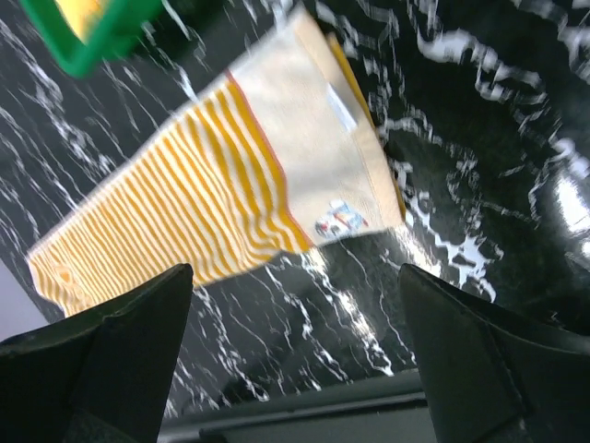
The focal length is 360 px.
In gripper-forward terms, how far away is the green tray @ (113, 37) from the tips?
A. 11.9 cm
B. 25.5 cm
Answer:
B.
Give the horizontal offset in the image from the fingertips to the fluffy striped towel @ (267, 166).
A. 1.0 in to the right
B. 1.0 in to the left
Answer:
B.
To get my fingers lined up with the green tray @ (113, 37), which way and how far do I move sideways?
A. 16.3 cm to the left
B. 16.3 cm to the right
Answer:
A.
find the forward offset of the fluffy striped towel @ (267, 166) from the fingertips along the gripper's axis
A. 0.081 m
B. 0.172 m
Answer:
B.
